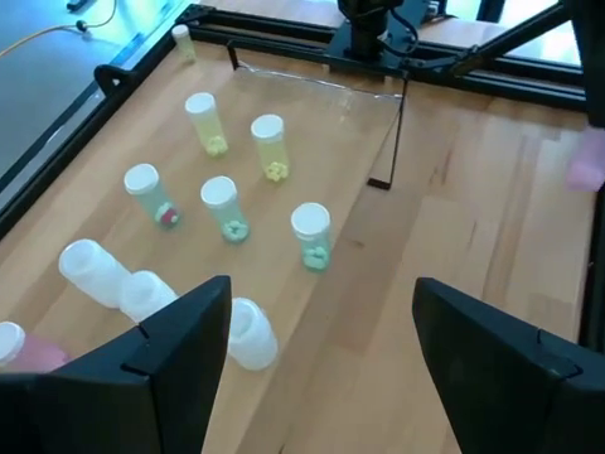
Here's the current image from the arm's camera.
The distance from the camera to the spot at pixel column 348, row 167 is 38 cm.
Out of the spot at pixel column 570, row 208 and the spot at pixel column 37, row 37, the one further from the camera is the spot at pixel column 37, row 37.
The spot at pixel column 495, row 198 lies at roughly 52 cm from the camera.
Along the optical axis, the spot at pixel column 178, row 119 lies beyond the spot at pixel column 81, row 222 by 10 cm.
